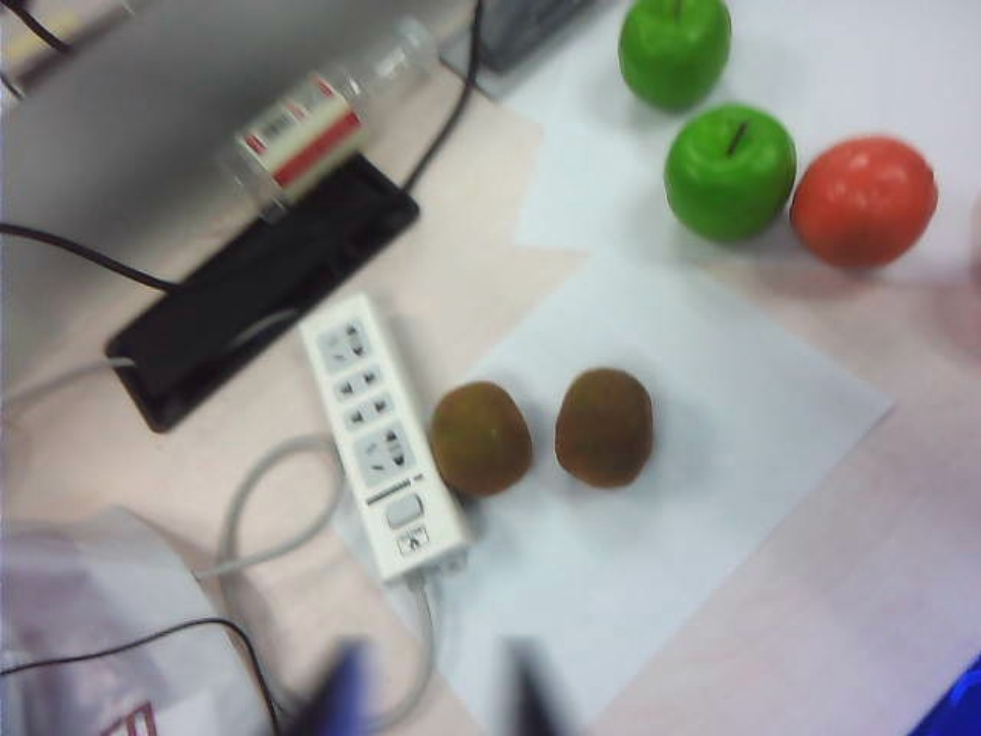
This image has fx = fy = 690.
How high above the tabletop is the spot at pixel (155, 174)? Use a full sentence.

Relative to the tabletop, the height of the spot at pixel (155, 174) is 61 millimetres.

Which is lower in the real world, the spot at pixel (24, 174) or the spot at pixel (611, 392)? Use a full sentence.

Of the spot at pixel (24, 174) and the spot at pixel (611, 392), the spot at pixel (611, 392) is lower.

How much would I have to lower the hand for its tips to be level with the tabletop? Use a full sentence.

The tool tip's height over the tabletop is 326 millimetres.

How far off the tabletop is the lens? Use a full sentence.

The lens's height over the tabletop is 423 millimetres.

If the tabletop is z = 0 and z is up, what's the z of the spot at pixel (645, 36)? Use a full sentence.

Relative to the tabletop, the height of the spot at pixel (645, 36) is 67 millimetres.

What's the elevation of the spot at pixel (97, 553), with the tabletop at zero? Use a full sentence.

Relative to the tabletop, the height of the spot at pixel (97, 553) is 55 millimetres.

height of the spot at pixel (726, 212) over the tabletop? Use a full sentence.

The spot at pixel (726, 212) is 48 millimetres above the tabletop.

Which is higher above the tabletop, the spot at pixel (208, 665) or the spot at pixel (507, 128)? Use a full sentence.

Of the spot at pixel (208, 665) and the spot at pixel (507, 128), the spot at pixel (208, 665) is higher.

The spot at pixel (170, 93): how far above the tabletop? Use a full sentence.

Measured up from the tabletop, the spot at pixel (170, 93) is at 105 millimetres.

